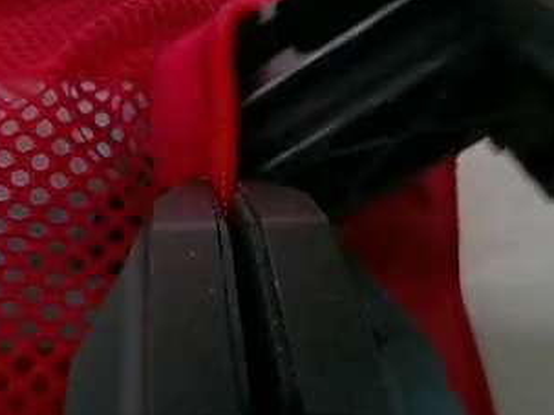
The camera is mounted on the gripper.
Of the pocket hem @ column 192, row 101 and point column 472, row 324, the camera is farther from point column 472, row 324.
Of point column 355, row 13 and point column 30, row 26, the camera is farther from point column 30, row 26.
Point column 4, row 196 appears at a camera distance of 11.8 cm.
The range from the camera to point column 333, row 99 is 11.1 cm.
